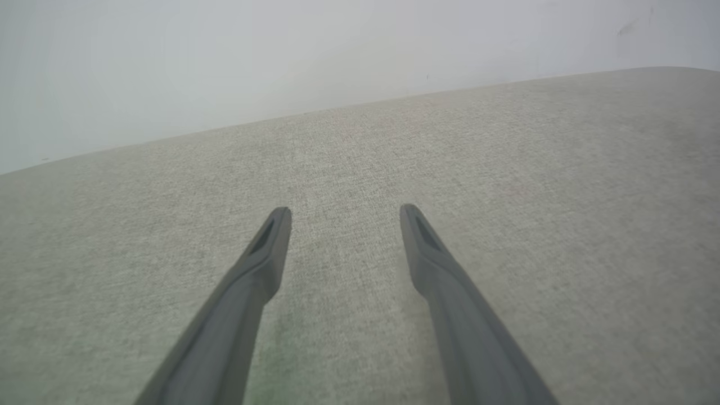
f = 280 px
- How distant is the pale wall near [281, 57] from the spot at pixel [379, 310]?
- Best guess: 0.43 metres.
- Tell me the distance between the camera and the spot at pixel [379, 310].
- Its depth is about 0.11 metres.
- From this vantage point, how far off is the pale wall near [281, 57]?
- The camera is 0.42 metres from the pale wall near [281, 57].
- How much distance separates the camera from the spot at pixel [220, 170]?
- Approximately 0.20 metres.
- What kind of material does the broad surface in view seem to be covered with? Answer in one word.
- Fabric
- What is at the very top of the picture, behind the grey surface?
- A plain whitish wall
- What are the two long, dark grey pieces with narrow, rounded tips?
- They are the two fingers of the gripper.
